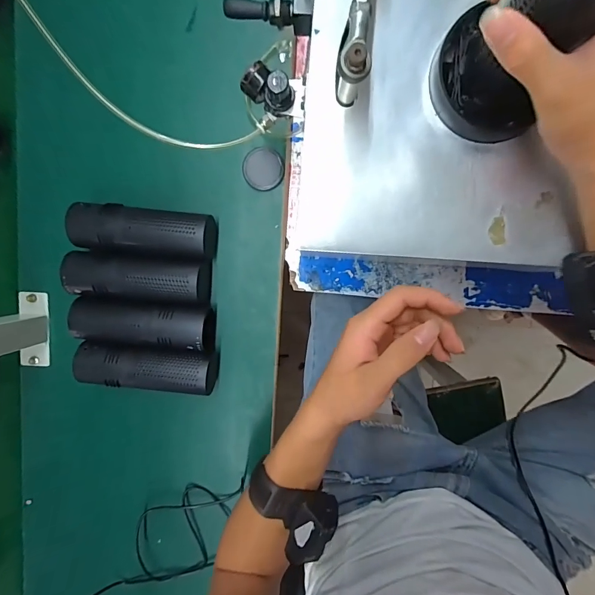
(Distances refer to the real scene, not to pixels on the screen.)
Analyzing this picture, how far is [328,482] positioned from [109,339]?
1.043 ft

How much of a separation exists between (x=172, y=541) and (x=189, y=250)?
429 millimetres

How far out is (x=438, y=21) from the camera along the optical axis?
0.293 meters

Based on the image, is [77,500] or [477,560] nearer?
[477,560]

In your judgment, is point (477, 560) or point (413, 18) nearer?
point (413, 18)

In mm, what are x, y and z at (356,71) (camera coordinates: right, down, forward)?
(41, -156, 247)

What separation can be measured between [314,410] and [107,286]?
0.291 meters

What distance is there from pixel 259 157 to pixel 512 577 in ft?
1.690

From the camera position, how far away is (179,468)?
1.650 ft

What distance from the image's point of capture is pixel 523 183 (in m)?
0.304

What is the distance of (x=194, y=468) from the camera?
501mm

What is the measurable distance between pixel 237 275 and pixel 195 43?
289mm

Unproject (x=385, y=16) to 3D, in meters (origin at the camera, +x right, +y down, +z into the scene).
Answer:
(0.073, -0.234, 0.298)

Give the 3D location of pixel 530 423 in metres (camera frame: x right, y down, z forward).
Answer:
(0.310, 0.167, 0.470)

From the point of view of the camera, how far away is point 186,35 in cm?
43.8

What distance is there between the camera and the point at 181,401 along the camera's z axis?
1.665 feet

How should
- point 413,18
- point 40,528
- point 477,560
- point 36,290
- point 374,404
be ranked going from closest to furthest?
point 374,404
point 413,18
point 477,560
point 36,290
point 40,528

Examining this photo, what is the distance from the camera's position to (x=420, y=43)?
0.975 feet

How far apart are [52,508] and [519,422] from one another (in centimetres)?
69.0

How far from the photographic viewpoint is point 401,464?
1.387 feet

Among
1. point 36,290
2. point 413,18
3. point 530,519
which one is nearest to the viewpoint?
point 413,18

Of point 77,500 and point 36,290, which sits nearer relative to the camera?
point 36,290

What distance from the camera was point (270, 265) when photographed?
1.509 ft
